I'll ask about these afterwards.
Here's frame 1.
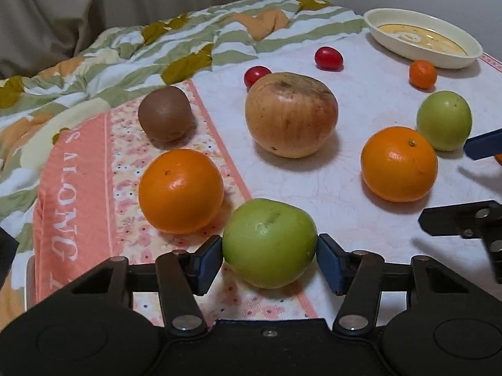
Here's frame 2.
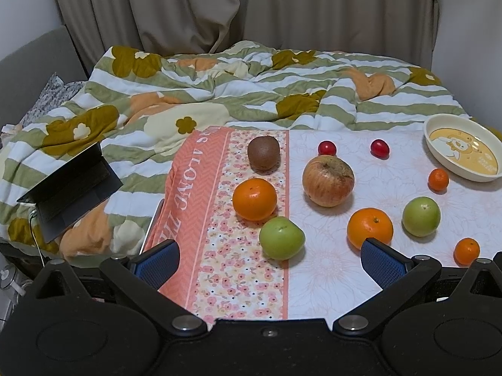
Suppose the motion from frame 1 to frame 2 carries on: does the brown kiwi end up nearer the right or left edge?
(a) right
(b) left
(a)
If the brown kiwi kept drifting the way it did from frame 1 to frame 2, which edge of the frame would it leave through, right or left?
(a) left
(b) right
(b)
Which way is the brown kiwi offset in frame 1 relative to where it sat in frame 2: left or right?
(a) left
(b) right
(a)
